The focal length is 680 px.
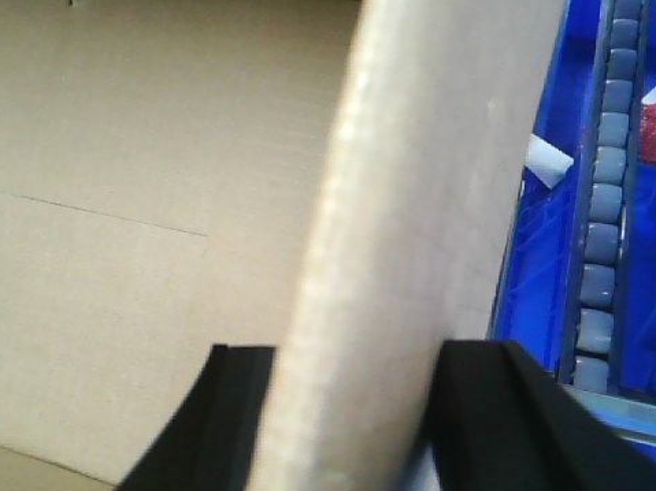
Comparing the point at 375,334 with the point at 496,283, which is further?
the point at 496,283

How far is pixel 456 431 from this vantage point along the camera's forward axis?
0.291ft

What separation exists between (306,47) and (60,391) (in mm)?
216

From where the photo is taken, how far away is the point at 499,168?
0.432 ft

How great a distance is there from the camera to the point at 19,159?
1.251 feet

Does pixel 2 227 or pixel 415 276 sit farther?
pixel 2 227

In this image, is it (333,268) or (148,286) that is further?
(148,286)

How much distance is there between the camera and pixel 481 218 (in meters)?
0.12

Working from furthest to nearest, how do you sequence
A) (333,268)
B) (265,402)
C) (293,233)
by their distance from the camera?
(293,233) → (265,402) → (333,268)

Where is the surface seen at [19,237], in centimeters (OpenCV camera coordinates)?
(-16.8, -0.5, 37.6)

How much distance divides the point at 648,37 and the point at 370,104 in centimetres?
59.9

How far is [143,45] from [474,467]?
33.5cm

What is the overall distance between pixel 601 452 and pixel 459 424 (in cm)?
1.8

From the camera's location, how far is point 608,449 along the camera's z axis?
8.0 cm

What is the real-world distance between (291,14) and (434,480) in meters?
0.28

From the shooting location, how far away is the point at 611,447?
80 millimetres

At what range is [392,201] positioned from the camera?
0.07m

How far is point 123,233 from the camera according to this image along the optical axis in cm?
35.6

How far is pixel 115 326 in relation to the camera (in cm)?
35.1

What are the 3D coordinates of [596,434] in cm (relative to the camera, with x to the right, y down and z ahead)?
(3.3, 2.3, 8.2)

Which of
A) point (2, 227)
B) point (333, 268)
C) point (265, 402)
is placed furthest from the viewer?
point (2, 227)

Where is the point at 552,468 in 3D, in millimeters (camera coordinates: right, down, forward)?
(26, 26, 80)

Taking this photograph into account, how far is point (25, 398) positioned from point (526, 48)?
324mm
